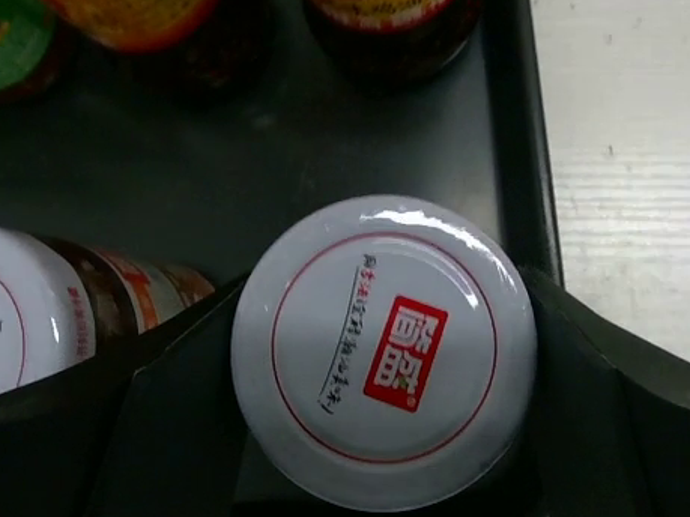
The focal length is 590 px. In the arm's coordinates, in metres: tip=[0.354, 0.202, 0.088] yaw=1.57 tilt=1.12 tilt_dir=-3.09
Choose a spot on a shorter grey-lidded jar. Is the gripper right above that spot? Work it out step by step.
Shorter grey-lidded jar: at (385, 344)
Spot straight below the gripper: (390, 284)
Error right in the picture ≈ 0.005 m
Error up in the picture ≈ -0.016 m
Picture right, in the arm's axes = (cos(yaw), sin(yaw)) = (cos(1.57), sin(1.57)) = (0.001, 1.000)
Picture up, in the arm's axes = (-sin(yaw), cos(yaw)) = (-1.000, 0.001)
Move = error right × picture right + error up × picture up = 0.005 × (0.001, 1.000) + (-0.016) × (-1.000, 0.001) = (0.016, 0.005) m
Goal = tip + move = (0.354, 0.202) + (0.016, 0.005) = (0.370, 0.207) m
Distance to move = √(0.016² + 0.005²) = 0.017 m
Lined up (within 0.02 m)? 0.017 < 0.02, so yes
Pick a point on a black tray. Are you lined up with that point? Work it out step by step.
Black tray: at (104, 164)
Spot straight below the gripper: (390, 284)
Error right in the picture ≈ -0.125 m
Error up in the picture ≈ 0.058 m
Picture right, in the arm's axes = (cos(yaw), sin(yaw)) = (cos(1.57), sin(1.57)) = (0.001, 1.000)
Picture up, in the arm's axes = (-sin(yaw), cos(yaw)) = (-1.000, 0.001)
Move = error right × picture right + error up × picture up = -0.125 × (0.001, 1.000) + 0.058 × (-1.000, 0.001) = (-0.058, -0.125) m
Goal = tip + move = (0.354, 0.202) + (-0.058, -0.125) = (0.296, 0.077) m
Distance to move = √((-0.058)² + (-0.125)²) = 0.138 m
Lined up (within 0.02 m)? 0.138 ≥ 0.02, so no
